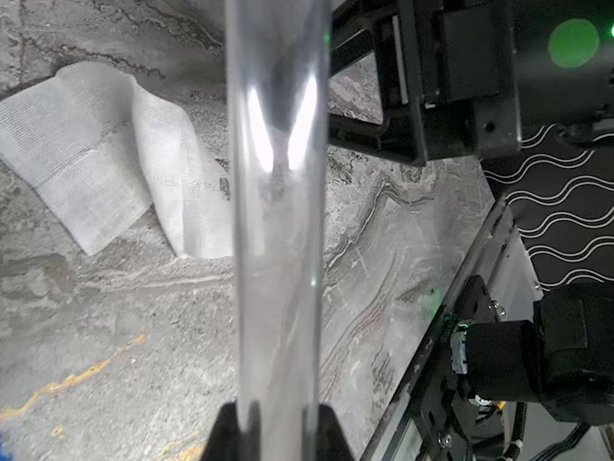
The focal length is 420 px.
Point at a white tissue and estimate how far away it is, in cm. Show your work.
Pixel: (100, 144)
Edges: (61, 221), (183, 110)
Apparent span = sqrt((183 - 61)**2 + (221 - 110)**2) = 165 px
True span ~ 9.0 cm
Distance = focal length * true span / apparent span = 420 * 9.0 / 165 = 22.9 cm
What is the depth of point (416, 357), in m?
0.360
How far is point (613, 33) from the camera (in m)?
0.156
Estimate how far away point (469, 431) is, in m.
0.359
